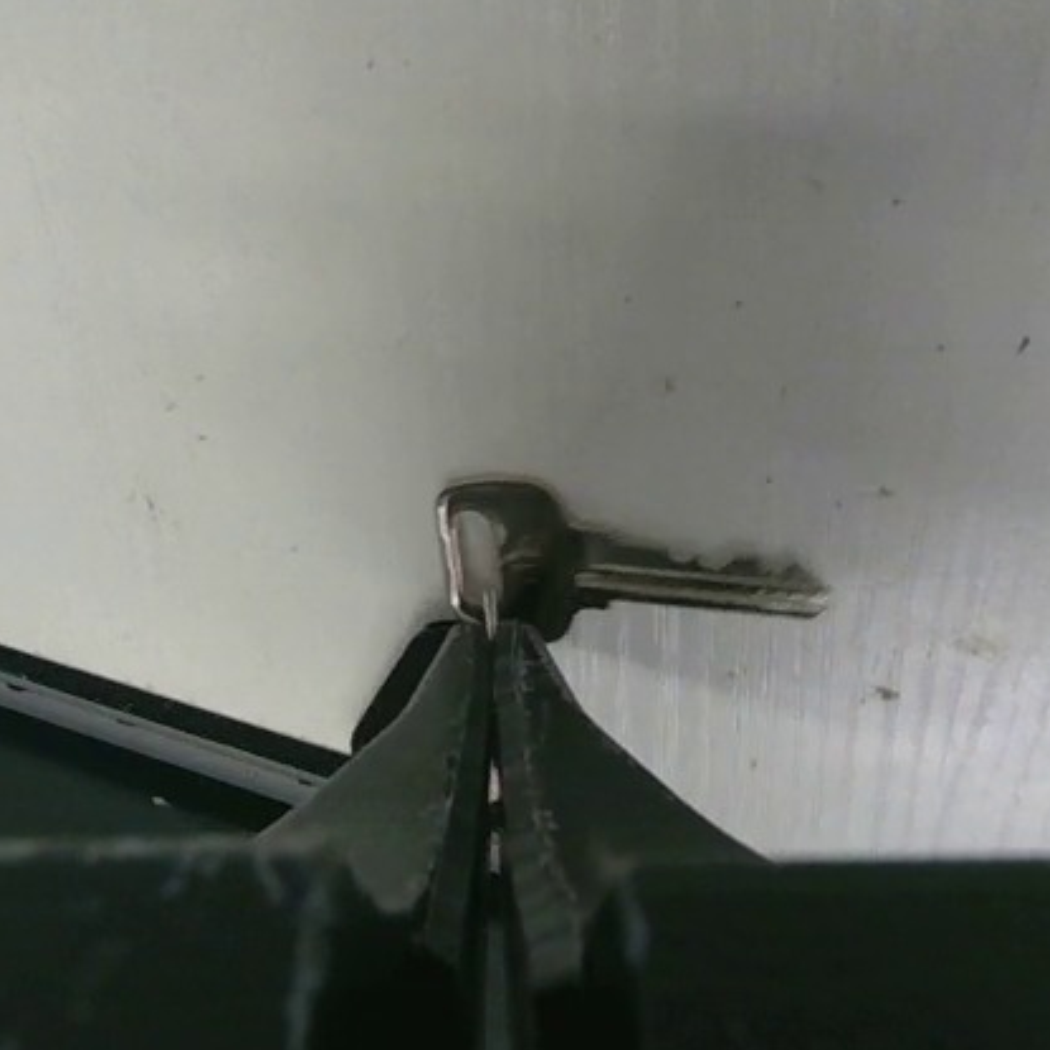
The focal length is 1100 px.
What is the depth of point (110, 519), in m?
0.19
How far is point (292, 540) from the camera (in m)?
0.17
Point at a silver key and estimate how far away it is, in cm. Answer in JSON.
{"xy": [537, 568], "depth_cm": 14.9}
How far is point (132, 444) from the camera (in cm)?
17.4
